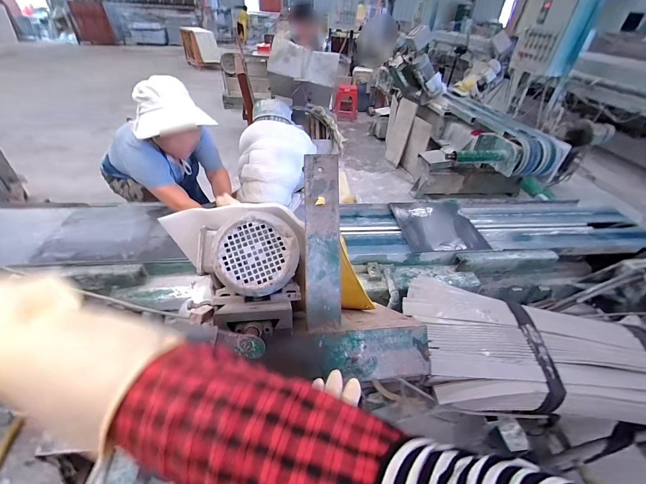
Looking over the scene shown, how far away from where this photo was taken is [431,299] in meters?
0.810

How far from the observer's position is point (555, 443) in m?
0.999

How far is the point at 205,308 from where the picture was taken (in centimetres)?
51.4

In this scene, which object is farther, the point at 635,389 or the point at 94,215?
the point at 94,215

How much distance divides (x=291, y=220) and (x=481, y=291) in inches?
32.76

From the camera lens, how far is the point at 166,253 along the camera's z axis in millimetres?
918

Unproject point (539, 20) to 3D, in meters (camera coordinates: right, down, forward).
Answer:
(1.424, -1.462, 1.888)

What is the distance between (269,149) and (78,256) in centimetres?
68.7

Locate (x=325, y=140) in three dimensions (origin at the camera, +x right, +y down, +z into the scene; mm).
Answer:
(11, -454, 1286)

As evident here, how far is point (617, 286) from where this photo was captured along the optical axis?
1037 mm

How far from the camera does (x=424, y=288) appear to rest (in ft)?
2.765

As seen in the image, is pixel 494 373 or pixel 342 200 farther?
pixel 342 200

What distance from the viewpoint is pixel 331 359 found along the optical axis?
470 mm

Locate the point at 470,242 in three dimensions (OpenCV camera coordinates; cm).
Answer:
(55.3, 0.2, 107.8)

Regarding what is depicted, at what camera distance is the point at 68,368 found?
0.217m

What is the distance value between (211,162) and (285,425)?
3.607 ft

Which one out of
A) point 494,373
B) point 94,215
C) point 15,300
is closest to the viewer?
point 15,300

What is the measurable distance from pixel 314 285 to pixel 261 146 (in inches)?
29.91

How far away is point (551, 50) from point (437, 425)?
251.2 cm

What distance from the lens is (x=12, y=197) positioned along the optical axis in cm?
192.7

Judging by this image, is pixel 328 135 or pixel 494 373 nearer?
pixel 494 373

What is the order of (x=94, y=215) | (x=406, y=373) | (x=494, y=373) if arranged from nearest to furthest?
1. (x=406, y=373)
2. (x=494, y=373)
3. (x=94, y=215)

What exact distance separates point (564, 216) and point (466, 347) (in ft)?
3.341
